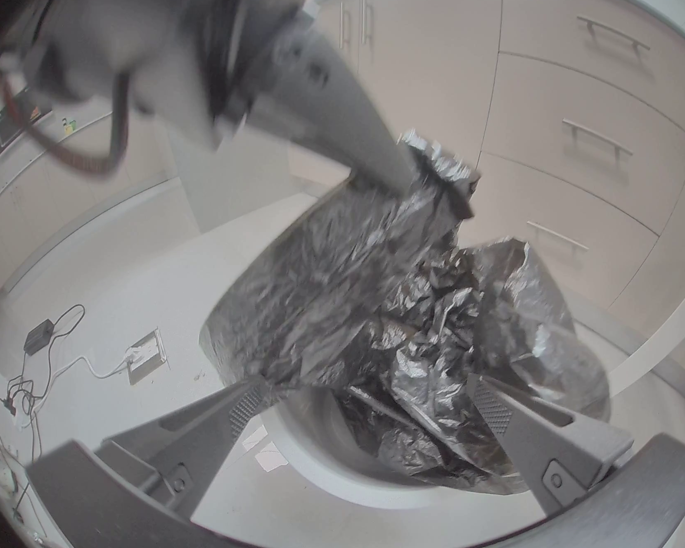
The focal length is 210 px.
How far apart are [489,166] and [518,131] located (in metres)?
0.103

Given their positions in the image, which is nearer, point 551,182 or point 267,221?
point 551,182

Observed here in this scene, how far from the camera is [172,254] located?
2.318 feet

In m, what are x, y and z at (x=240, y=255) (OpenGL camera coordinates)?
(-0.338, 0.061, -0.677)

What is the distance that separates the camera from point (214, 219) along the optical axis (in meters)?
0.807

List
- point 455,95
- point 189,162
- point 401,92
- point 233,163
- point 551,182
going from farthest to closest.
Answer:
1. point 233,163
2. point 189,162
3. point 401,92
4. point 455,95
5. point 551,182

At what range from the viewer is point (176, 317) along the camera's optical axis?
0.484 m

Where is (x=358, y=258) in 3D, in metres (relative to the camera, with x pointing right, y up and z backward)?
(0.007, 0.007, -0.093)

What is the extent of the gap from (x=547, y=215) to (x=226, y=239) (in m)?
0.985

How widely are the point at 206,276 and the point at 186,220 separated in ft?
1.651

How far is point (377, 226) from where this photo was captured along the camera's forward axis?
0.091 meters

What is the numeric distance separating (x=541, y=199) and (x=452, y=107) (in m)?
0.285

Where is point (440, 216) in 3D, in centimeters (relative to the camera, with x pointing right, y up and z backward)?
(5.2, 3.1, -10.4)

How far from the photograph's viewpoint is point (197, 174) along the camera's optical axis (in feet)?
2.190

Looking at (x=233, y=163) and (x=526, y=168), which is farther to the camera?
(x=233, y=163)

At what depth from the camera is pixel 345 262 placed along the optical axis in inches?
3.64

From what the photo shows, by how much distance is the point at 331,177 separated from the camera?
0.779 meters

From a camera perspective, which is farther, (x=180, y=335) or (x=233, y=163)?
(x=233, y=163)

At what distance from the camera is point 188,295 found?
54.3cm

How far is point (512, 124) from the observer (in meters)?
0.298

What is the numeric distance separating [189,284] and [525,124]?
940mm

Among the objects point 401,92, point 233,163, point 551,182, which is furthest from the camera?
point 233,163

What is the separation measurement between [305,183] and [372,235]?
102.9 cm
